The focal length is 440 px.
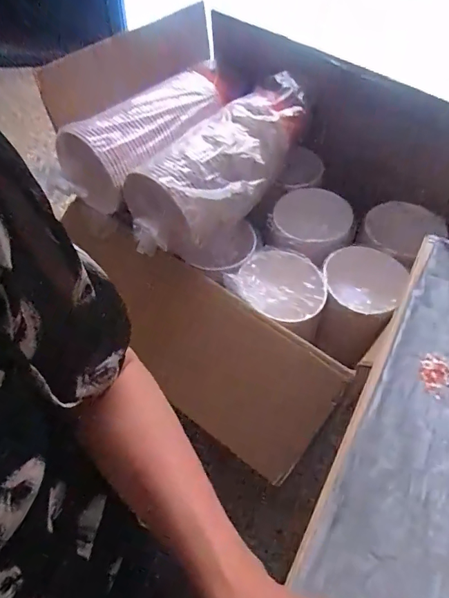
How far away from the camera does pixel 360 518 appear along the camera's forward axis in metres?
0.400

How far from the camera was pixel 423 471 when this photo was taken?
1.420 ft

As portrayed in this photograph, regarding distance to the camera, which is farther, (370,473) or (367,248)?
(367,248)

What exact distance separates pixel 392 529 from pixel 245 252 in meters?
0.556

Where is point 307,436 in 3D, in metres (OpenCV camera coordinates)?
(0.134, 0.223, 0.715)

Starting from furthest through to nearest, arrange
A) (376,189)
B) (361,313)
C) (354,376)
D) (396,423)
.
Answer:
(376,189)
(361,313)
(354,376)
(396,423)

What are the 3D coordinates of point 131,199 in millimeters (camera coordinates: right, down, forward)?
(-166, -177, 788)

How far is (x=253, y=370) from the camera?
2.510 ft

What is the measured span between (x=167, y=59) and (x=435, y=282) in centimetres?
68.5

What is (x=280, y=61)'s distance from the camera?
2.965 ft

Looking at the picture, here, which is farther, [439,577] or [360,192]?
[360,192]

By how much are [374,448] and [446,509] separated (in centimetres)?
8.1

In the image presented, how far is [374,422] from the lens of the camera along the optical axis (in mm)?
452

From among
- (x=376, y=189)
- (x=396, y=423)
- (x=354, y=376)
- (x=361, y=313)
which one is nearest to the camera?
(x=396, y=423)

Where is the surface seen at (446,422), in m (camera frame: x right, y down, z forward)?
(0.233, 0.130, 0.462)

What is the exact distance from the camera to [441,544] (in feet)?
1.290

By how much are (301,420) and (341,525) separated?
13.11 inches

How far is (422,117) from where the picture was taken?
0.846 m

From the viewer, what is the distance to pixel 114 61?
839 millimetres

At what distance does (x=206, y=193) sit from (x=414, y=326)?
388mm

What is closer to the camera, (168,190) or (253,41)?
(168,190)

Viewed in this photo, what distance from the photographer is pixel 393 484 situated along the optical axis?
0.421m

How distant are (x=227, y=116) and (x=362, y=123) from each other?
30.2cm
